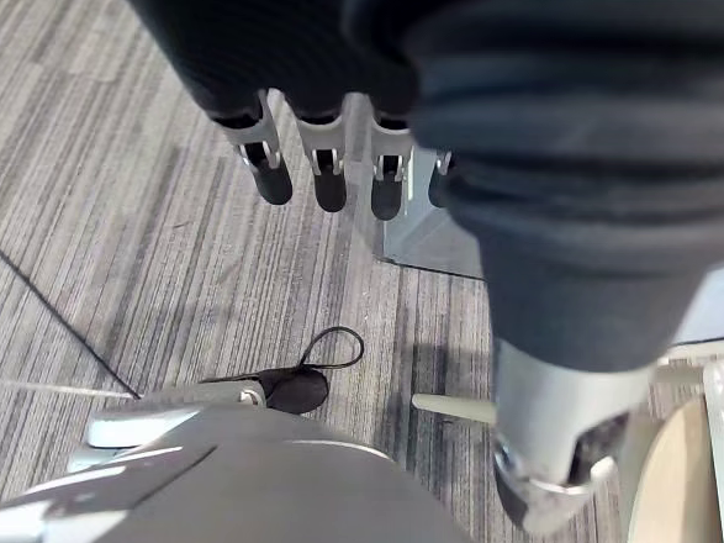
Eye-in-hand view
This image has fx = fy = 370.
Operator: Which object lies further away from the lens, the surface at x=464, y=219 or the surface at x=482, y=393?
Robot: The surface at x=482, y=393 is deeper.
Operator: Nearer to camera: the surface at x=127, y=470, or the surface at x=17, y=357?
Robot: The surface at x=127, y=470 is nearer.
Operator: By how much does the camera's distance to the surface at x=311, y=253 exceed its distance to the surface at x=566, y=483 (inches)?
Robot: The surface at x=311, y=253 is farther by 21.1 inches.
